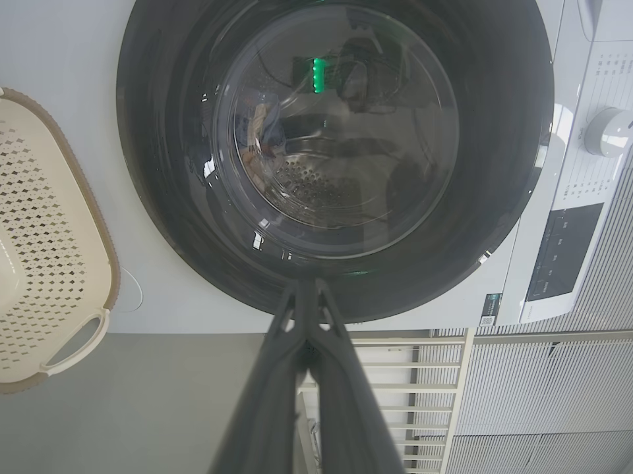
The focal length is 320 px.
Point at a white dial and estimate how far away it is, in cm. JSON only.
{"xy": [613, 127], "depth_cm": 33.8}
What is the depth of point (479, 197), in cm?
36.6
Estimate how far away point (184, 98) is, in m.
0.345
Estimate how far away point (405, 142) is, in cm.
38.9
